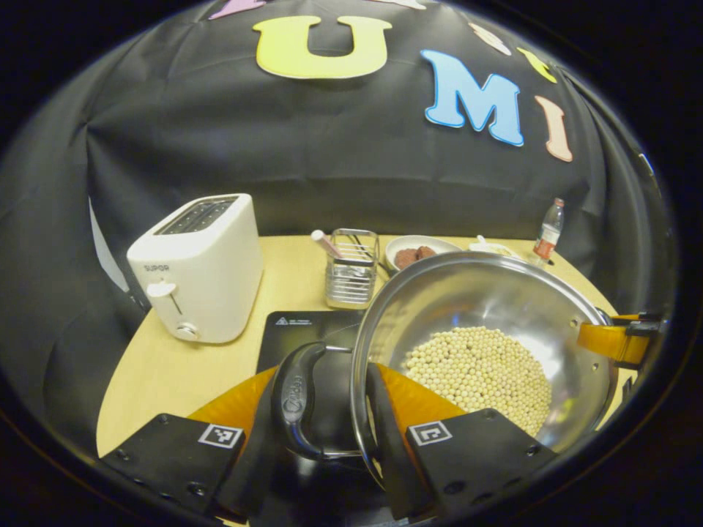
the steel pot at pixel (512, 315) distance to camera: 22.9 centimetres.
3D distance between point (253, 315) and the steel pot at pixel (512, 315): 37.3 centimetres.
viewer distance to the induction cooktop at pixel (300, 329): 26.5 centimetres.
distance from camera to point (140, 309): 48.3 centimetres.
point (406, 367) depth: 19.0 centimetres.
Distance (point (369, 389), the induction cooktop at pixel (300, 329)): 17.3 centimetres.
